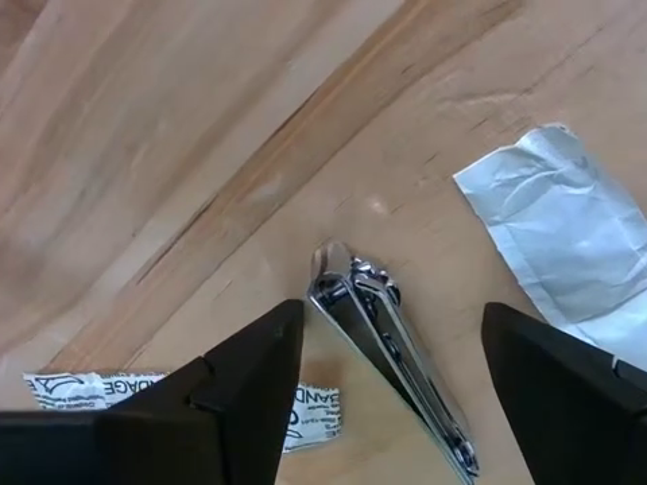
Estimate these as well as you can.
closer one (the nail clipper located at column 388, row 357, the spot at pixel column 426, row 90): The spot at pixel column 426, row 90
the white sachet located at column 591, row 264 z distance from camera: 92 millimeters
the spot at pixel column 126, row 174 distance from lens: 97 millimeters
